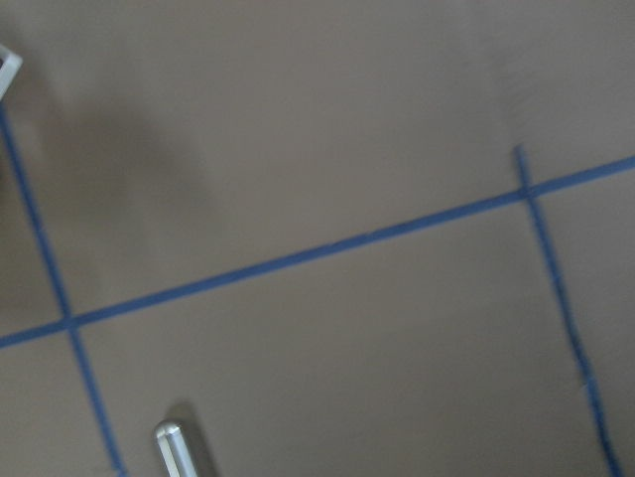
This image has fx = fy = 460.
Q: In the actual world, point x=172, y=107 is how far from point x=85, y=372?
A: 226 millimeters
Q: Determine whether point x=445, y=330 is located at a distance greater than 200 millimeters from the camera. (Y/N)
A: Y
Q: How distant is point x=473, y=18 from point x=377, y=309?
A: 239 millimeters
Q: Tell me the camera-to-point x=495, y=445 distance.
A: 371 millimeters
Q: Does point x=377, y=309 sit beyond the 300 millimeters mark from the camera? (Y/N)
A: Y
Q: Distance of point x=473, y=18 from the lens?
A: 358 millimeters
